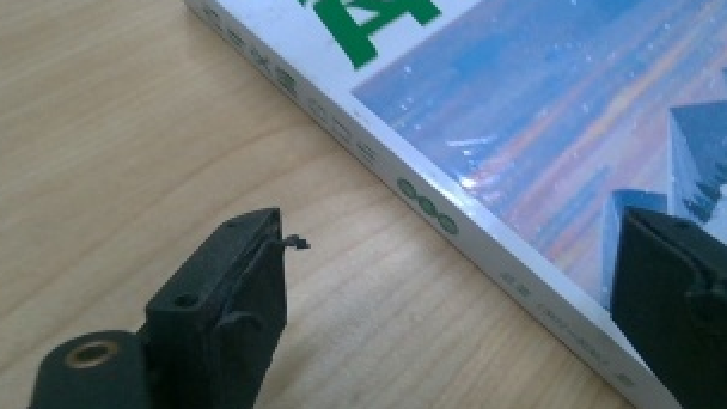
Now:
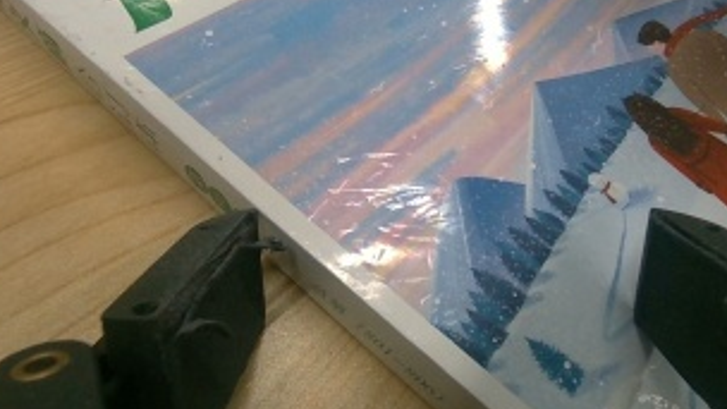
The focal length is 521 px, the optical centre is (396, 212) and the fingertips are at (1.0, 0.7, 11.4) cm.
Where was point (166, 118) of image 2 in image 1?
[387, 141]
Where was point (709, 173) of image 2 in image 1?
out of view
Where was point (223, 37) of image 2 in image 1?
[419, 72]
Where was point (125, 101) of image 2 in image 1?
[352, 127]
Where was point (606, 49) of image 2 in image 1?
[721, 86]
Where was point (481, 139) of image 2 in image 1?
[629, 156]
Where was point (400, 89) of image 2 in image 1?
[560, 114]
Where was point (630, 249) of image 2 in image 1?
out of view
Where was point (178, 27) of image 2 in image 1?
[384, 65]
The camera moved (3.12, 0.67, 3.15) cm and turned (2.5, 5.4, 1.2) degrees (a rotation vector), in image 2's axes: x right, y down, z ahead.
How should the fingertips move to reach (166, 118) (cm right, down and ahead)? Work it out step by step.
Same point in image 1: (387, 141)
Lens distortion: small
With the camera's turn undone = (387, 141) rotated by (-2.5, -5.4, -1.2) degrees = (337, 164)
Shift in x = 337 - 166 = 171 px
Pixels from centre = 337 - 396 = -59 px
Depth = (focal length * move right - pixels from centre * move ahead) / shift = (521 * 3.12 - (-59) * 3.15) / 171 = (1625.52 - (-185.85)) / 171 = 1811.37 / 171 = 10.6 cm
Right of the camera = (x - centre x) * depth / focal length = (166 - 396) * 10.6 / 521 = -4.7 cm
Down from the camera = (y - centre y) * depth / focal length = (118 - 212) * 10.6 / 521 = -1.9 cm
Offset = (right, down, depth) - fingertips = (-4.7, -1.9, 10.6) - (1.0, 0.7, 11.4) = (-5.7, -2.6, -0.8) cm
Between the fingers? no
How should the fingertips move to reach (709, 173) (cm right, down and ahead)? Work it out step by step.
Same point in image 1: out of view, so can't triangulate
Depth ≈ 12.8 cm
Right of the camera = (x - centre x) * depth / focal length = (709 - 396) * 12.8 / 521 = 7.7 cm
Down from the camera = (y - centre y) * depth / focal length = (173 - 212) * 12.8 / 521 = -1.0 cm
Offset = (right, down, depth) - fingertips = (7.7, -1.0, 12.8) - (1.0, 0.7, 11.4) = (6.7, -1.7, 1.4) cm
Between the fingers? no
